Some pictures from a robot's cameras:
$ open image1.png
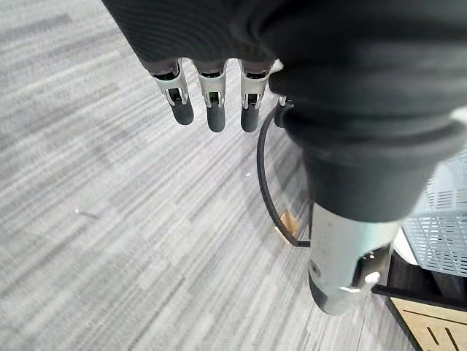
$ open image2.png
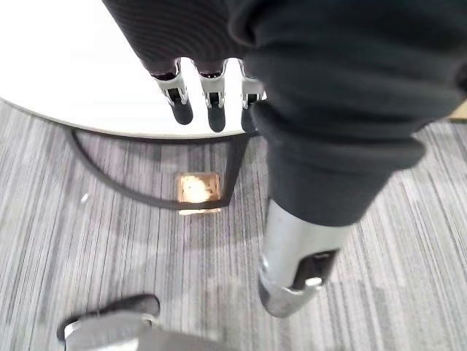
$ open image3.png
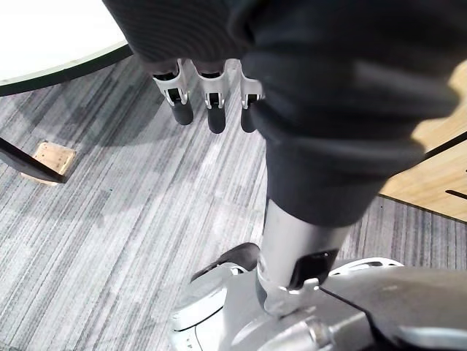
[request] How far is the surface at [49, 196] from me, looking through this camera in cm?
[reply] 58.7
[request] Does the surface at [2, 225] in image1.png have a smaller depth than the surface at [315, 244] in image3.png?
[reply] No.
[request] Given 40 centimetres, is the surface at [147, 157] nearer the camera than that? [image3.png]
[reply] No.
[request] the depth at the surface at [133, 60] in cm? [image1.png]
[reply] 58.2
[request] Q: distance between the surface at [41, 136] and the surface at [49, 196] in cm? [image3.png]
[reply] 19.1
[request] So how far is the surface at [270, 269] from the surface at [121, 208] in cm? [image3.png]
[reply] 60.1
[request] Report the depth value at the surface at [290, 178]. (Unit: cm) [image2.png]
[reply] 7.6
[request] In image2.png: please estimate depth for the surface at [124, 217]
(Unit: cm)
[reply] 52.8
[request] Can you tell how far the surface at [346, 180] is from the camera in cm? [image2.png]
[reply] 7.0
